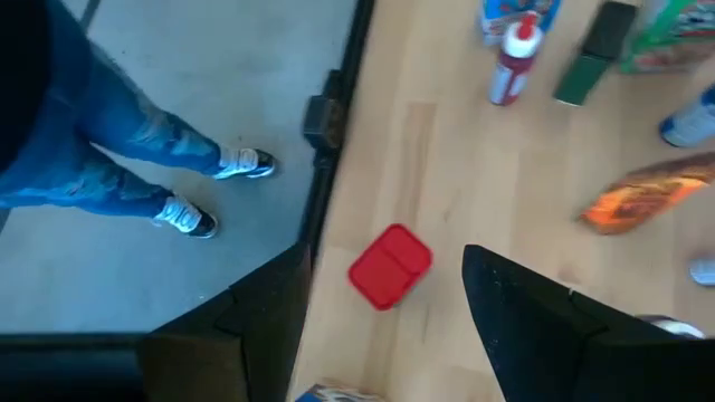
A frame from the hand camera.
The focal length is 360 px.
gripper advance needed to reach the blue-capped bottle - 232 millimeters.
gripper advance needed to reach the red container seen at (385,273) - 159 millimeters.
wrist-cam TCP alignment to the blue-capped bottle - Right by 291 millimeters, up by 2 millimeters.
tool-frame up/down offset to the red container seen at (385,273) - Down by 104 millimeters.
